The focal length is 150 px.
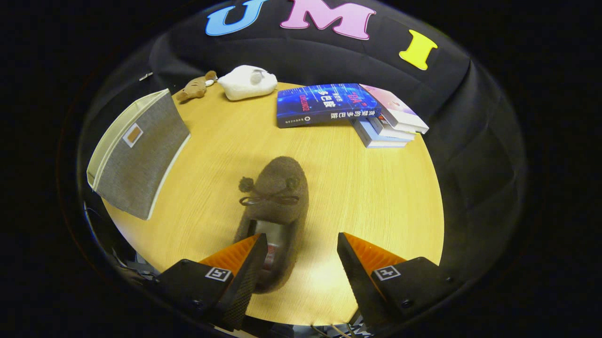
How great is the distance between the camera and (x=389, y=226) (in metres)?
0.249

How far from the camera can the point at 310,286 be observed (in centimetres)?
17.9

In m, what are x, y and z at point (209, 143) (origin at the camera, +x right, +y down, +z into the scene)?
(-0.233, -0.087, 0.315)

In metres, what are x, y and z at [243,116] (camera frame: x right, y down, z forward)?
(-0.174, -0.189, 0.379)

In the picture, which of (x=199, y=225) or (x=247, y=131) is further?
(x=247, y=131)

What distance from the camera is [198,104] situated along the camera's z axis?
406 mm

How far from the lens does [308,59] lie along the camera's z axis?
1.510 feet

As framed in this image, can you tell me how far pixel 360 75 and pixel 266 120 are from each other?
47.3 cm

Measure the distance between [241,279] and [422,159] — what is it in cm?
51.3

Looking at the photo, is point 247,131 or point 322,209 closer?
point 322,209

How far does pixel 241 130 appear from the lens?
348 millimetres

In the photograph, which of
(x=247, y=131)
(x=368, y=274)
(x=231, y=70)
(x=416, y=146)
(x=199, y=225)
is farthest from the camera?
(x=231, y=70)

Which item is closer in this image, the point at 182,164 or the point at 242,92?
the point at 182,164

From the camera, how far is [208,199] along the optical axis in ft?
0.791

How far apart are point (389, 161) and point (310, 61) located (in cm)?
54.8

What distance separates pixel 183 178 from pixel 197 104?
0.368 m

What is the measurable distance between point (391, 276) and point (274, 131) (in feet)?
1.228

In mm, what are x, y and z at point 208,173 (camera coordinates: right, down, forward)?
(-197, -3, 270)

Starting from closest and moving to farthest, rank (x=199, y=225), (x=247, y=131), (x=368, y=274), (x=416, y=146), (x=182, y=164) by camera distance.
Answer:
(x=368, y=274), (x=199, y=225), (x=182, y=164), (x=247, y=131), (x=416, y=146)

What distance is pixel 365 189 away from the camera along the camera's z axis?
0.291m

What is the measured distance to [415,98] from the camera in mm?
505

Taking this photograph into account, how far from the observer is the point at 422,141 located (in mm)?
423

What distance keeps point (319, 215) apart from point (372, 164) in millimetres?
185
